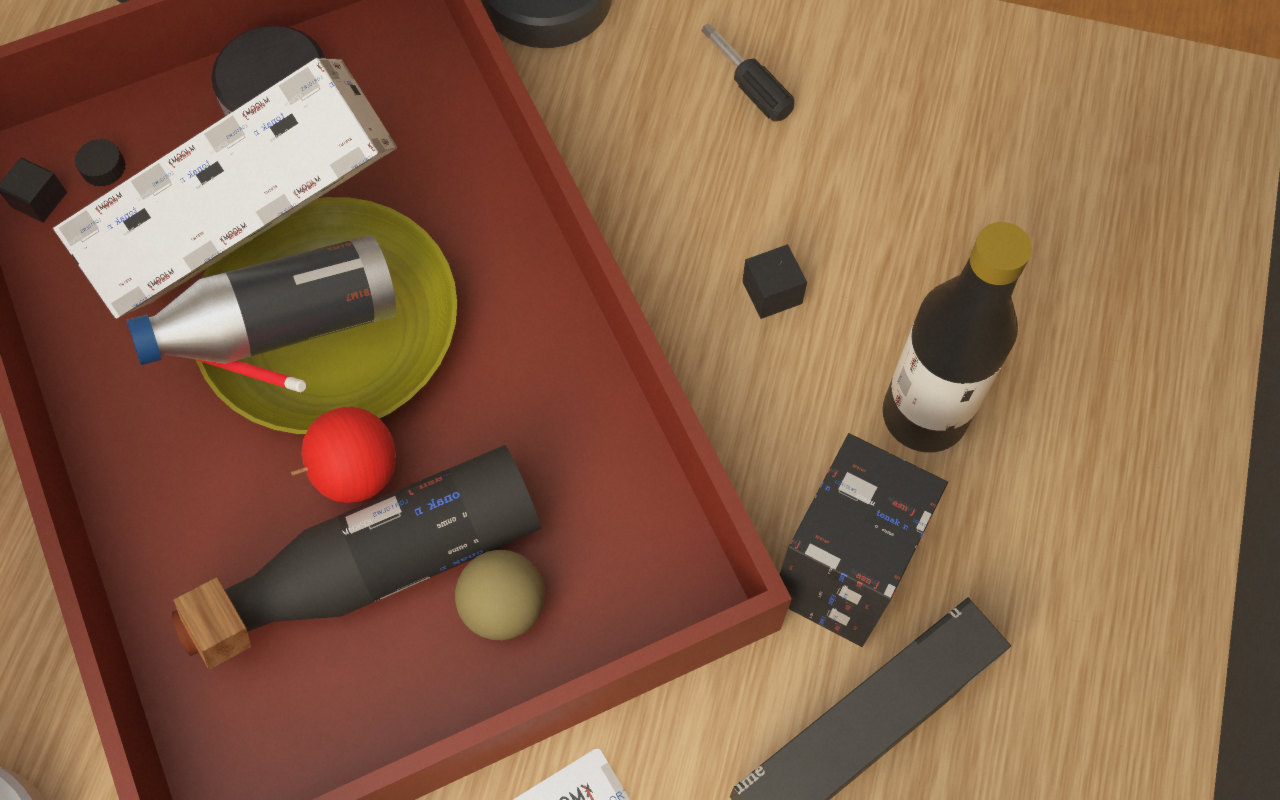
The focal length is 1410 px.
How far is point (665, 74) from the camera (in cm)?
109.0
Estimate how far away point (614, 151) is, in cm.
106.2
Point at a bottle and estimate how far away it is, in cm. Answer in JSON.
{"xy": [387, 545], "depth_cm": 87.5}
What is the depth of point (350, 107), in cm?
89.5
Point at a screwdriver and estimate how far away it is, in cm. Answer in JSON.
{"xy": [754, 80], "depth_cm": 106.0}
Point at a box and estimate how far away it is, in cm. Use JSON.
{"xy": [858, 538], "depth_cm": 81.9}
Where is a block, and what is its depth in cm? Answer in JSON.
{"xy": [32, 189], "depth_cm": 101.2}
